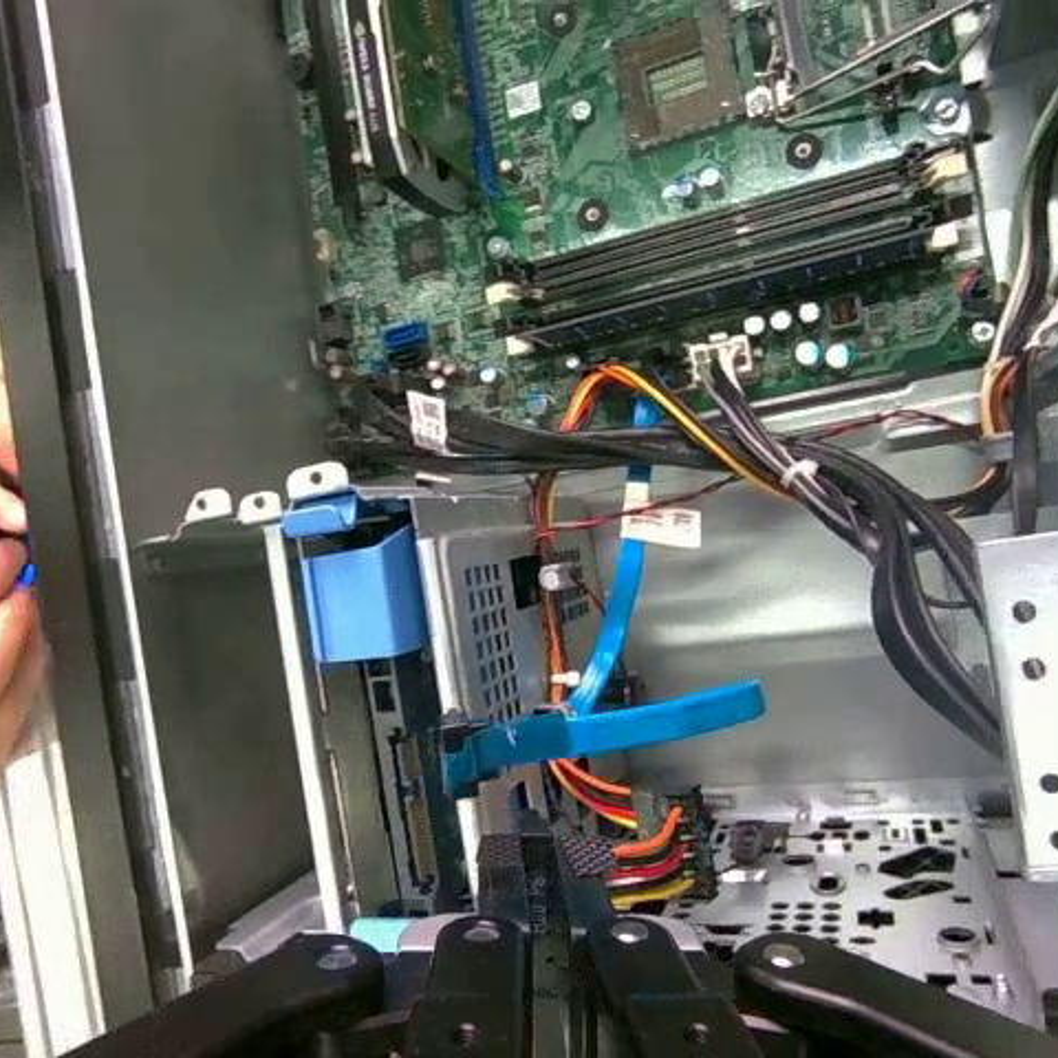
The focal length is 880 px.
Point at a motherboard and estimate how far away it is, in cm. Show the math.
Pixel: (560, 186)
Endpoints: (316, 211), (977, 211)
Size in the image = 977 - 316 = 661 px
Actual size ≈ 24.9 cm
Distance = focal length × actual size / size in the image = 880 × 24.9 / 661 = 33.1 cm
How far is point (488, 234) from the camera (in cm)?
34.2
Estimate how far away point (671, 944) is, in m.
0.11
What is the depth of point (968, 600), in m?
0.21
